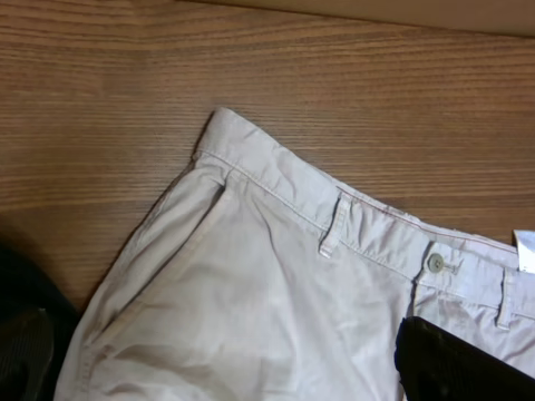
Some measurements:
<question>Would the button @ (437, 263) survive a crop that discards everything to the right of the gripper?</question>
<answer>no</answer>
<question>To centre the button @ (437, 263) by trimming the frame, which side should I trim, right or left?</question>
<answer>left</answer>
